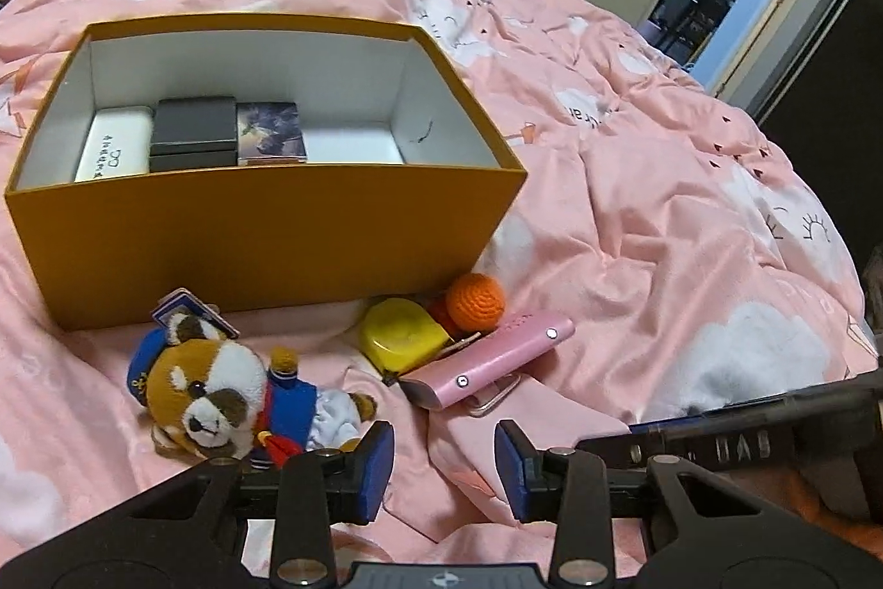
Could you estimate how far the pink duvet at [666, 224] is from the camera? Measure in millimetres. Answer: 362 mm from the camera.
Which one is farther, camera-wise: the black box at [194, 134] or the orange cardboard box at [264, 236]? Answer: the black box
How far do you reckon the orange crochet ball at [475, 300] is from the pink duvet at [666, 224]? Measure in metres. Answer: Close to 0.177 m.
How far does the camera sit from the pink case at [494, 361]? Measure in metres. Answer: That's 0.286 m.
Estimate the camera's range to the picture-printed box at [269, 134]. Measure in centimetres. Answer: Depth: 36.3 cm.
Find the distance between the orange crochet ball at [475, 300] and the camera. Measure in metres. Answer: Its depth is about 0.332 m.
